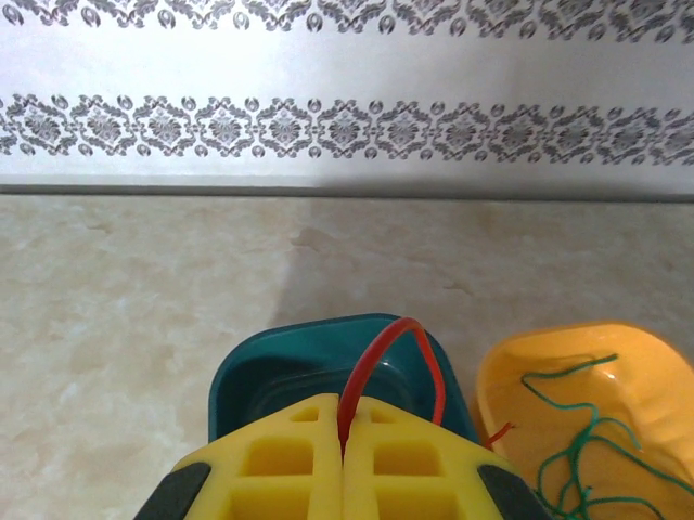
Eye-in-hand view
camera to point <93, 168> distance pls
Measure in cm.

46.0 centimeters

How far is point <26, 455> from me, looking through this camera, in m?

0.311 meters

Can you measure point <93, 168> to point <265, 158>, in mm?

188 millimeters

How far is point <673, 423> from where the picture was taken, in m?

0.316 meters

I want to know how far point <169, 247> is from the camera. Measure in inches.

16.8 inches

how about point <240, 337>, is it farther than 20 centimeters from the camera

Yes

